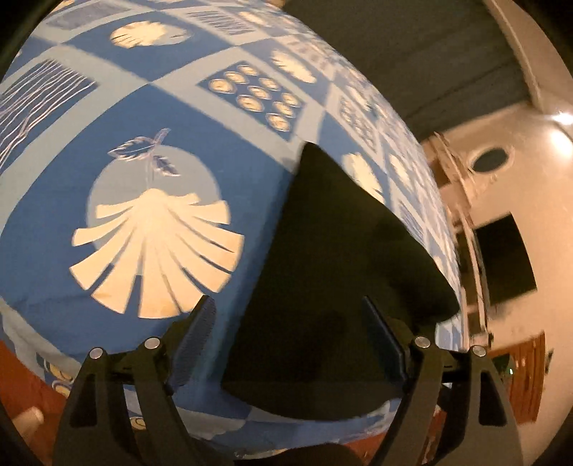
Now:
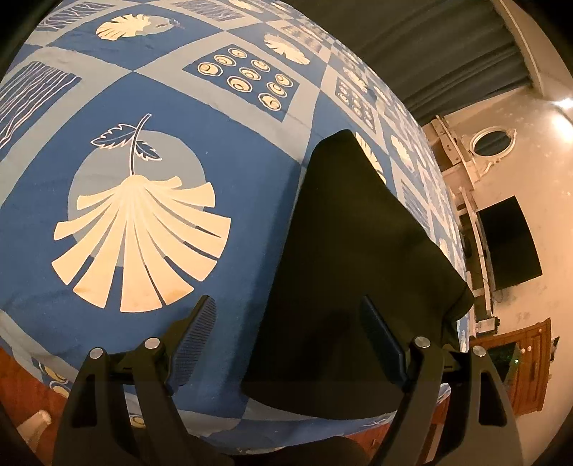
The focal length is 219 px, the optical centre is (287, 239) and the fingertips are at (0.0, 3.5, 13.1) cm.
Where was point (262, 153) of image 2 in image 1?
[270, 173]
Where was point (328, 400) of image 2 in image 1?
[324, 402]
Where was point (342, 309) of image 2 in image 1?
[337, 311]
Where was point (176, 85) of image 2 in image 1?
[190, 100]
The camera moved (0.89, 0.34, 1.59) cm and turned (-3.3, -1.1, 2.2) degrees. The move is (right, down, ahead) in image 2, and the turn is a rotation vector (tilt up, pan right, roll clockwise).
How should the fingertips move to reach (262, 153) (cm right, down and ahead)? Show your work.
Same point in image 1: (270, 173)
Lens distortion: too large to triangulate
Depth ~ 20.2 cm
Right of the camera ~ -2.4 cm
Down from the camera ~ -8.4 cm
Offset = (right, down, depth) - fingertips = (-2.4, -8.4, 20.2) - (0.0, 3.5, 13.1) = (-2.4, -11.9, 7.1) cm
If I closed now, would that point be between the fingertips? no
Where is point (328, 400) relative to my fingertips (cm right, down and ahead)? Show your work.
Same point in image 1: (324, 402)
Lens distortion: too large to triangulate
Depth ~ 12.4 cm
Right of the camera ~ 2.9 cm
Down from the camera ~ 11.6 cm
Offset = (right, down, depth) - fingertips = (2.9, 11.6, 12.4) - (0.0, 3.5, 13.1) = (2.9, 8.1, -0.7) cm
If I closed now, would that point be between the fingertips? no
